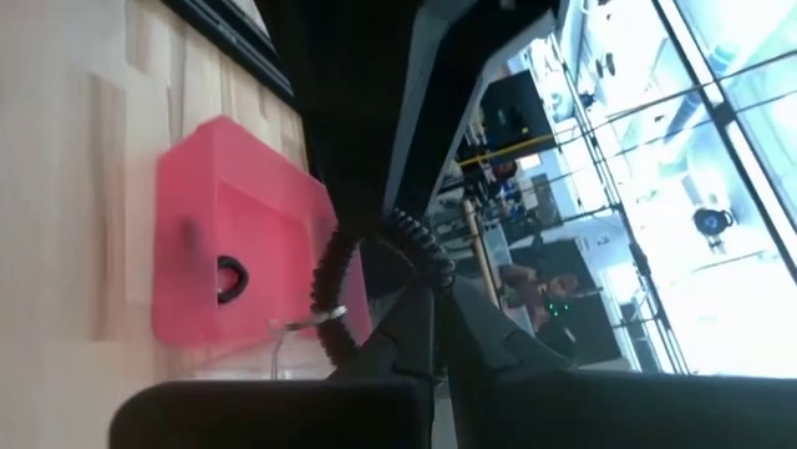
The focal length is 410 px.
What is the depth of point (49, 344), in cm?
23.0
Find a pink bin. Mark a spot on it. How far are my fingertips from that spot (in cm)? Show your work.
Where the fingertips would meet: at (434, 296), depth ≈ 10.9 cm
Pink bin: at (244, 207), depth ≈ 43.7 cm
Ahead = object depth - fingertip depth = 43.7 - 10.9 = 32.8 cm
Right of the fingertips ≈ -17.3 cm
Down from the fingertips ≈ -4.0 cm
Straight-line distance = √(ahead² + right² + down²) = √(32.8² + (-17.3)² + (-4.0)²) = 37.3 cm
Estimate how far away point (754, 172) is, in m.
3.024
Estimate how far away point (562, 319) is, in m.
3.559
